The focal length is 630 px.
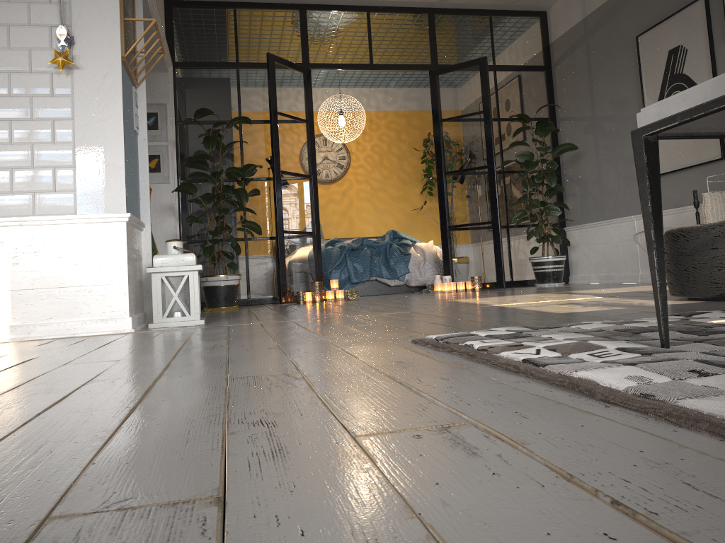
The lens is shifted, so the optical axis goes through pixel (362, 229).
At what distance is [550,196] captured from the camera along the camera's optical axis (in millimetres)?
6424

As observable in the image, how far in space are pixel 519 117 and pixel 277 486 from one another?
6011 mm

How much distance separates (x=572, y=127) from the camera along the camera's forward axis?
650 centimetres

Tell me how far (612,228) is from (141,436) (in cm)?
570

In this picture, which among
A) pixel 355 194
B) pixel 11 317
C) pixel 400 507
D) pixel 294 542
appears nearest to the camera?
pixel 294 542

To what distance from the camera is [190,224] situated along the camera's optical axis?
5.39 m

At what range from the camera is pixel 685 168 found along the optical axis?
488cm

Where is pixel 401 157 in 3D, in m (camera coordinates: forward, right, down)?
(9.20, 0.58, -1.05)

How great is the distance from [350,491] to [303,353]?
1152 mm

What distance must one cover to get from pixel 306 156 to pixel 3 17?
3264mm

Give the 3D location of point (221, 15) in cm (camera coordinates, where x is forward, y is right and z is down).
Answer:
(616, -139, -210)

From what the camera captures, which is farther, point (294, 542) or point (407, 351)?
point (407, 351)

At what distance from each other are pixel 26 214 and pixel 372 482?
2949 mm

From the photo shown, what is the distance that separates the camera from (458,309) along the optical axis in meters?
3.33

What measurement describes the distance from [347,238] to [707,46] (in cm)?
525

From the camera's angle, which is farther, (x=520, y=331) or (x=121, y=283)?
(x=121, y=283)

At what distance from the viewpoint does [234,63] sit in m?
6.14

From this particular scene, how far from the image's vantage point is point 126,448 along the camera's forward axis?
2.62 feet

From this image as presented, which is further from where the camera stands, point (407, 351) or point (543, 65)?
point (543, 65)

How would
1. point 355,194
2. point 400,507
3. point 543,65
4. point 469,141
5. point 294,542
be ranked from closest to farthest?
point 294,542 → point 400,507 → point 469,141 → point 543,65 → point 355,194

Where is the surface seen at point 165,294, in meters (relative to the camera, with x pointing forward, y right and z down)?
(3.38, -1.06, 0.36)

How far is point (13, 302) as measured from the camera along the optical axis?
9.89ft

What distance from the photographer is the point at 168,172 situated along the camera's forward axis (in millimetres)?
5763
